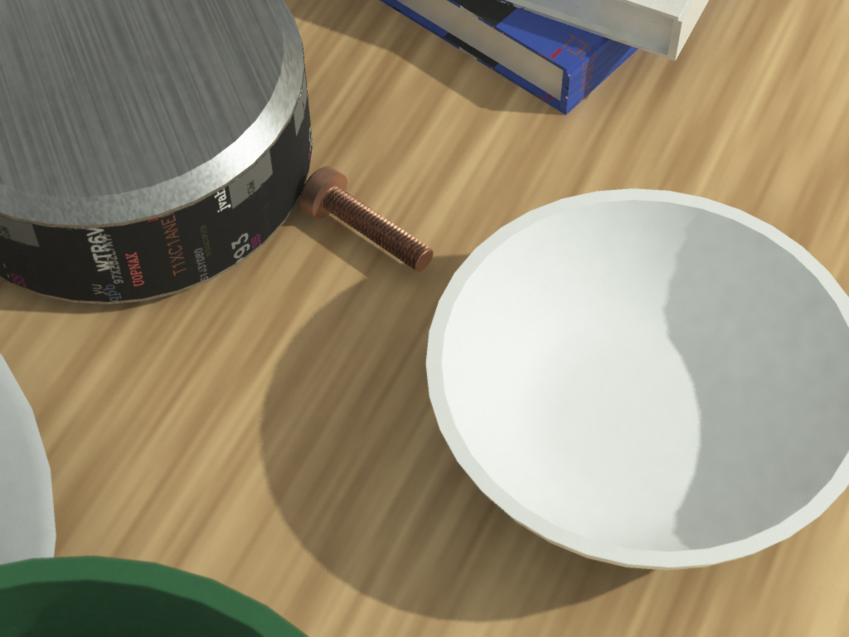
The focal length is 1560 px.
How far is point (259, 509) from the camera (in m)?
0.31
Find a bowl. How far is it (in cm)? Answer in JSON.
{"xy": [646, 378], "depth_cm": 31.9}
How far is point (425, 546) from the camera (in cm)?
30.3
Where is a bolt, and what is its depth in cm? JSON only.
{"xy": [360, 216], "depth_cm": 33.9}
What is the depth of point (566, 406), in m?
0.32
